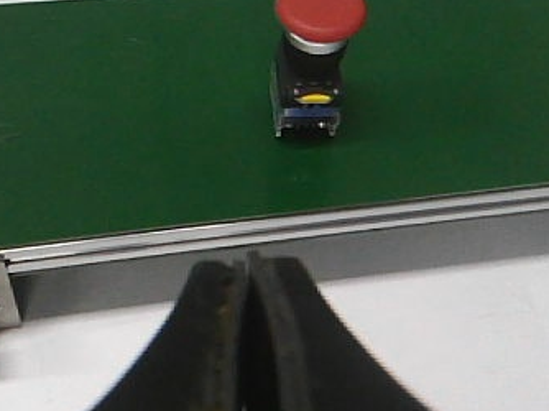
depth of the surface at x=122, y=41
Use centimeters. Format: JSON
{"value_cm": 41.0}

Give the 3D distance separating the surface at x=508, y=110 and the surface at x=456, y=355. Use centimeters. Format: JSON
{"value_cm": 12.4}

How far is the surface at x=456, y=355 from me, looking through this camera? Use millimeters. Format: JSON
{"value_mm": 412}

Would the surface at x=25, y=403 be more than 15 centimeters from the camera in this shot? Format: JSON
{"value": true}

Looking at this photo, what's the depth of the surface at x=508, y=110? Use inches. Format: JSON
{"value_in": 16.0}

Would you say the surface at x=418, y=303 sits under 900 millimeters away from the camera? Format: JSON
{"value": true}

